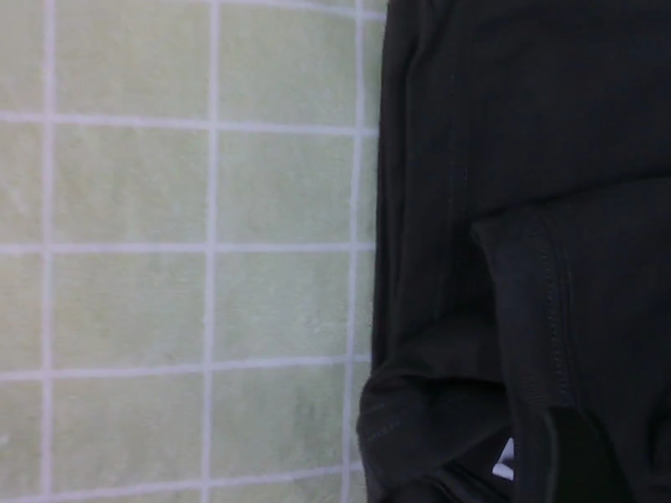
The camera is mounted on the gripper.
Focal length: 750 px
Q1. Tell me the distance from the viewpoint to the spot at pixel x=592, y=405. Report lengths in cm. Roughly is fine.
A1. approx. 25 cm

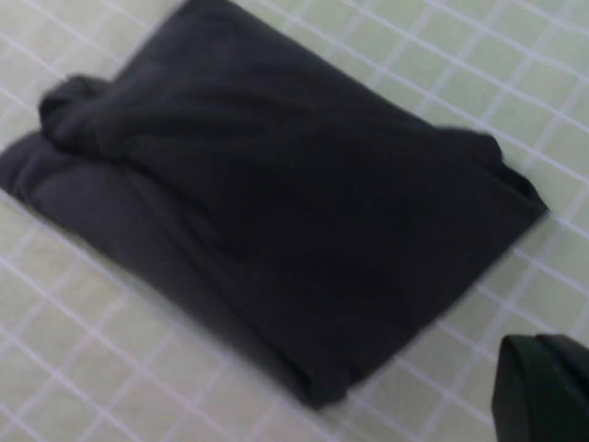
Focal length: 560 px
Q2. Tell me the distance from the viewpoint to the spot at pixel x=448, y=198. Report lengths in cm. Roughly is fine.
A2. approx. 38 cm

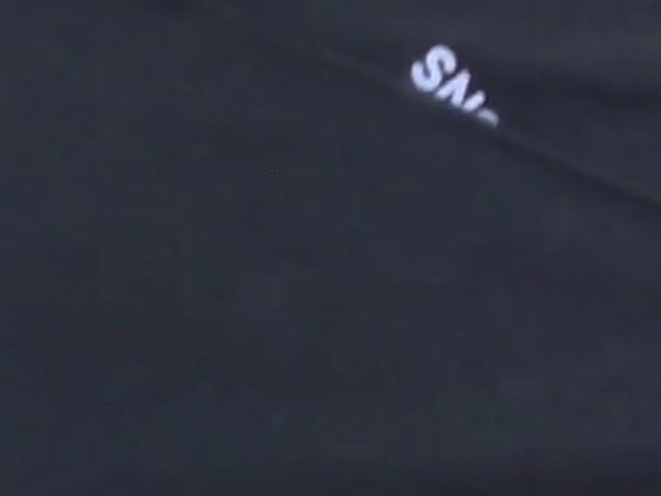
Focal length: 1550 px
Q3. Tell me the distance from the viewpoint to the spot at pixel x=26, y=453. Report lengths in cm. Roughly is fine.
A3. approx. 32 cm

